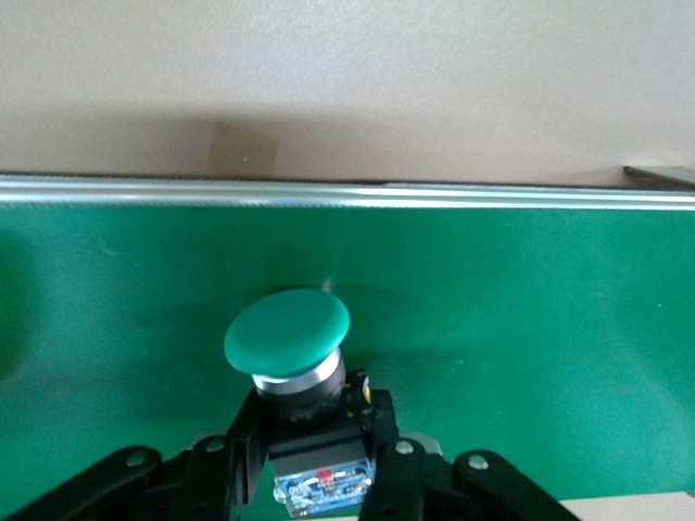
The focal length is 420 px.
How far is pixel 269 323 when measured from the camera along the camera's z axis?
0.433 ft

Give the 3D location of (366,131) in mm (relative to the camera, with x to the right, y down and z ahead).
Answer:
(7, -60, 193)

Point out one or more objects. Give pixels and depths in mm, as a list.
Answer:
- dark green conveyor belt [521, 304]: 156 mm
- green-capped button [288, 331]: 128 mm

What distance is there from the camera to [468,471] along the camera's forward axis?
0.342ft

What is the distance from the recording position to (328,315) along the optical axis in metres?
0.132

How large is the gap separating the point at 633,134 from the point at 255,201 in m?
0.192

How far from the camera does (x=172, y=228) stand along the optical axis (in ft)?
0.428

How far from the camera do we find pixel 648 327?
0.168m

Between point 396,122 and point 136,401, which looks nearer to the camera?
point 136,401

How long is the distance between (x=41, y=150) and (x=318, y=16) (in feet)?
0.435

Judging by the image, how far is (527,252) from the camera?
14.8 cm

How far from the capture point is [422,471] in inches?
4.21

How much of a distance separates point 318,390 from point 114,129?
14.4cm

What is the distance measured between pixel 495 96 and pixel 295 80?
91mm

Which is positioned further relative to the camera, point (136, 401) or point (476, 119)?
point (476, 119)

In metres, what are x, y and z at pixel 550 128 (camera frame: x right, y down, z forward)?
(0.096, -0.065, 0.201)

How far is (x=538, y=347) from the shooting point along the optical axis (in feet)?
0.541

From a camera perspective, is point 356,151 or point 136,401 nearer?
point 136,401
